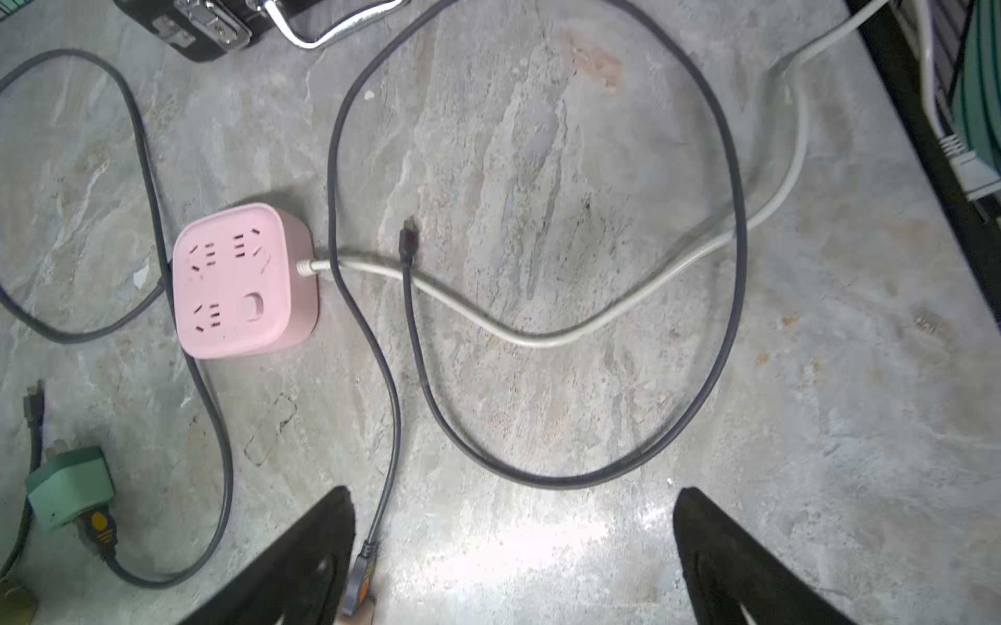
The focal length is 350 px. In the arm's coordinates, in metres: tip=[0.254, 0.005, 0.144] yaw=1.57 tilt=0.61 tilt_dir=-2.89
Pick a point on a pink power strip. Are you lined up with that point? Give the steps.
Pink power strip: pixel (245, 300)
Going straight down, the gripper lands at: (547, 418)
Error right in the image ~ -0.207 m
Error up in the image ~ 0.073 m
Image right, in the arm's axes = (cos(yaw), sin(yaw)) = (cos(1.57), sin(1.57)) = (0.001, 1.000)
Image up, in the arm's axes = (-sin(yaw), cos(yaw)) = (-1.000, 0.001)
Move = error right * image right + error up * image up = -0.207 * (0.001, 1.000) + 0.073 * (-1.000, 0.001) = (-0.073, -0.207) m
Goal = tip + move = (0.254, 0.005) + (-0.073, -0.207) = (0.181, -0.202) m
Distance to move = sqrt((-0.073)**2 + (-0.207)**2) = 0.219 m
Lined up (within 0.02 m)? 0.219 >= 0.02, so no
